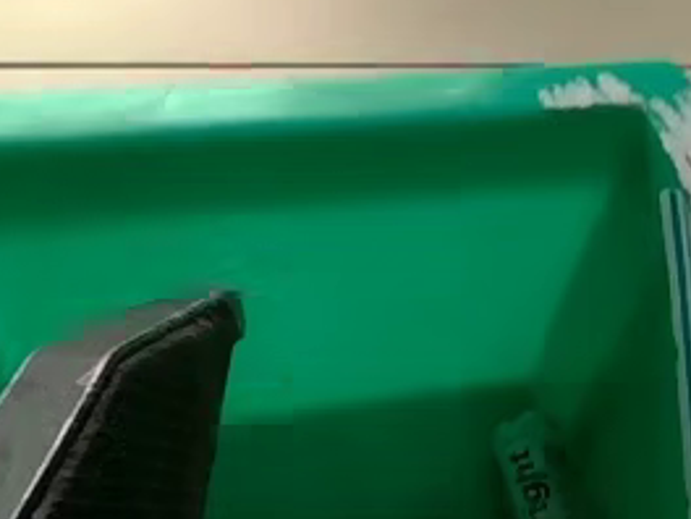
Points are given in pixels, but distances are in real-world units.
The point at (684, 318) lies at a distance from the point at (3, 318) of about 10.8 cm.
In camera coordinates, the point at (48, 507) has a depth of 6.4 cm.
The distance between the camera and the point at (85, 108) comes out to 15.7 cm.
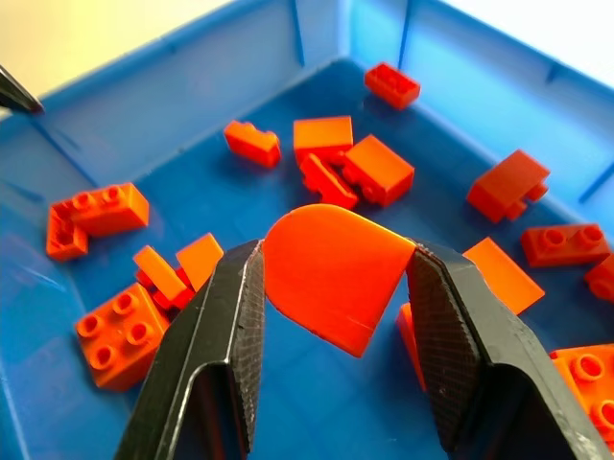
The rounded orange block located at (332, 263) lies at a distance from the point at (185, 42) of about 15.2 cm.
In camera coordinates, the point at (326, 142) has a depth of 19.5 cm.
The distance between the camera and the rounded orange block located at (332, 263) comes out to 9.7 cm.
